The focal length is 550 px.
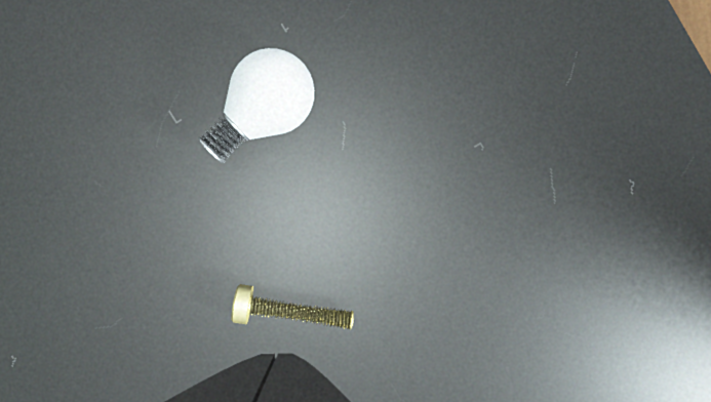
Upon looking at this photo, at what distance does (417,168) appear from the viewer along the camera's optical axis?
0.227 meters

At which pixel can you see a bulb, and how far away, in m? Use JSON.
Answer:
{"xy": [262, 101], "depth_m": 0.192}

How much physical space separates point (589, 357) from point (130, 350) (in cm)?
19.1

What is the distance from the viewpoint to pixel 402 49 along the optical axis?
22.7 cm

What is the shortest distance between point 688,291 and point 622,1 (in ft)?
0.411

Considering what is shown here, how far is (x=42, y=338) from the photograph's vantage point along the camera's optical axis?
21.6cm

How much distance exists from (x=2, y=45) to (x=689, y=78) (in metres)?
0.282

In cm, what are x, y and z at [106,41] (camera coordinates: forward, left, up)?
(21.8, 10.0, 6.4)

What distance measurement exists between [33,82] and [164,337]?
0.116 meters

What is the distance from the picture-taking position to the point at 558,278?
0.761 ft

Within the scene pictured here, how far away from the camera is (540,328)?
0.231 m

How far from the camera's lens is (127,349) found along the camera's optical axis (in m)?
0.218

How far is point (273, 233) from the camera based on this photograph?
0.223 metres

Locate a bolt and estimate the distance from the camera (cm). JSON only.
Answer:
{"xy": [300, 312], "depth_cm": 21.4}

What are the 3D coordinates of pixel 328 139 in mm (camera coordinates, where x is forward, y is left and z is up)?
(225, 11, 25)

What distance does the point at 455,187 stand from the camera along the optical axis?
0.750 ft
